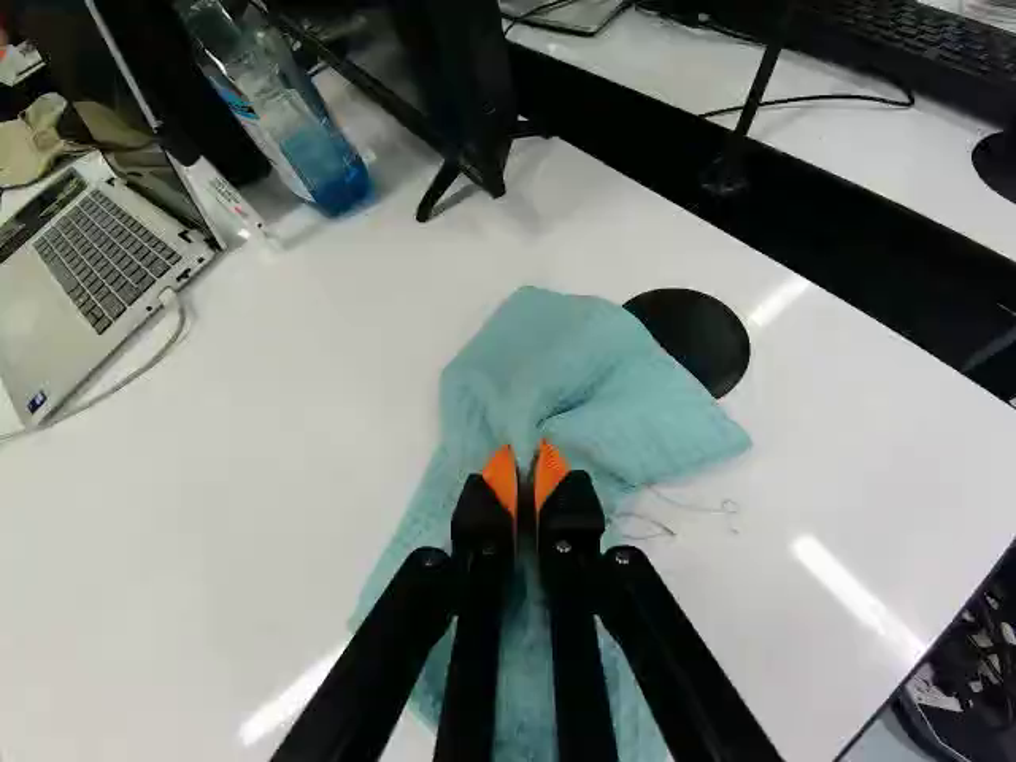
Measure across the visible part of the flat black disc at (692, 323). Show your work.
Actual span ≈ 8.2 cm
Opposite edges: (654, 288), (744, 373)
Span in the image = √((744 − 654)² + (373 − 288)²) = 124 px
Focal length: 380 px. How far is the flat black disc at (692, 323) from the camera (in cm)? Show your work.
Distance from the camera = focal length × actual span / span in the image = 380 × 8.2 / 124 = 25.1 cm
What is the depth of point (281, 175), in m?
0.34
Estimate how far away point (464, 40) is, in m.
0.20
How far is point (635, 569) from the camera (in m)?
0.12
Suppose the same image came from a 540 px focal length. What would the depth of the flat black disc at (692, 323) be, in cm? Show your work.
Distance from the camera = focal length × actual span / span in the image = 540 × 8.2 / 124 = 35.7 cm
